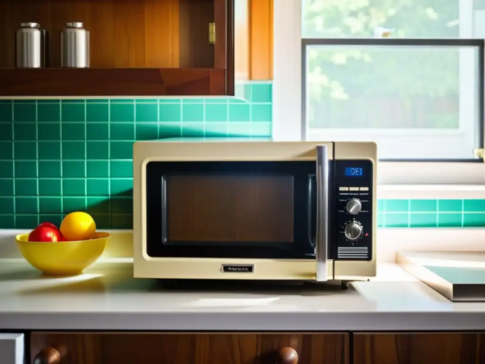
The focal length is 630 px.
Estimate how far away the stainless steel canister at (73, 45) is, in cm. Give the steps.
Endpoints: (75, 22), (74, 67)
True size ≈ 11.3 cm
Size in pixels = √((75 − 74)² + (67 − 22)²) = 45 px
Depth = focal length × true size / size in pixels = 630 × 11.3 / 45 = 158.2 cm
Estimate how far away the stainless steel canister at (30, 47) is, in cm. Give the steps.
Endpoints: (31, 21), (31, 68)
True size ≈ 11.4 cm
Size in pixels = 68 − 21 = 47 px
Depth = focal length × true size / size in pixels = 630 × 11.4 / 47 = 152.8 cm
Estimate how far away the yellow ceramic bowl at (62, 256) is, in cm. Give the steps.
Endpoints: (15, 241), (108, 240)
True size ≈ 23.2 cm
Size in pixels = √((108 − 15)² + (241 − 240)²) = 93 px
Depth = focal length × true size / size in pixels = 630 × 23.2 / 93 = 157.2 cm
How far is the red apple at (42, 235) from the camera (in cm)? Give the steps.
Endpoints: (29, 234), (60, 234)
True size ≈ 8.0 cm
Size in pixels = 60 − 29 = 31 px
Depth = focal length × true size / size in pixels = 630 × 8.0 / 31 = 162.6 cm
